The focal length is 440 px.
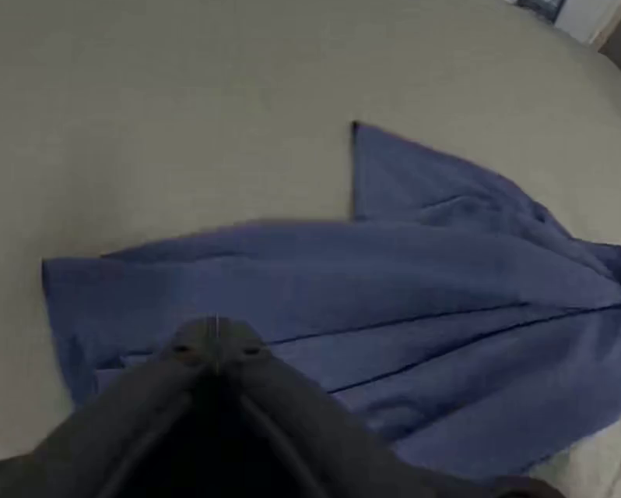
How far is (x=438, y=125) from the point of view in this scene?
510 millimetres

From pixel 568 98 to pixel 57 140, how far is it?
2.876 feet

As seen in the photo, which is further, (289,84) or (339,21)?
(339,21)

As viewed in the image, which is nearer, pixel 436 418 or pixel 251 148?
pixel 436 418

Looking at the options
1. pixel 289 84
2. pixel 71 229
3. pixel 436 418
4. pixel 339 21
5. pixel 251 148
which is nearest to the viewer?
pixel 71 229

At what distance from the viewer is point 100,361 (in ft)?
0.791

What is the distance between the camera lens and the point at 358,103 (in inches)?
18.39

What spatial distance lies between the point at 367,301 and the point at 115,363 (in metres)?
0.184

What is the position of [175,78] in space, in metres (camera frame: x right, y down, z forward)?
(-0.125, -0.158, 0.376)

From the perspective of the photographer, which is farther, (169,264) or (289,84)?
(289,84)

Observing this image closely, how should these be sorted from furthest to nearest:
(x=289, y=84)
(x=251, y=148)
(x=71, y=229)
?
1. (x=289, y=84)
2. (x=251, y=148)
3. (x=71, y=229)

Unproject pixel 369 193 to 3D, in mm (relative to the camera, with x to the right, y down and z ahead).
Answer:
(53, -48, 395)

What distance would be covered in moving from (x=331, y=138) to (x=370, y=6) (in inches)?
13.83

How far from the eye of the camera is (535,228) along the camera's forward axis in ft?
1.476

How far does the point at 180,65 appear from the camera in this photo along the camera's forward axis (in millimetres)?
388

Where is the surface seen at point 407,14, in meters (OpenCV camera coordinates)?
(0.179, -0.381, 0.666)

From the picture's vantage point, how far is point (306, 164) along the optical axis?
388 millimetres

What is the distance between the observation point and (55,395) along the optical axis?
0.221 meters

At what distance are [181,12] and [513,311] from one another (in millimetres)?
468

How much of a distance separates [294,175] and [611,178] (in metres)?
0.607

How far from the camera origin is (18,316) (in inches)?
9.03

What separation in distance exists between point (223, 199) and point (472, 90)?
17.68 inches

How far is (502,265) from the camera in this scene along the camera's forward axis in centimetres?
39.8
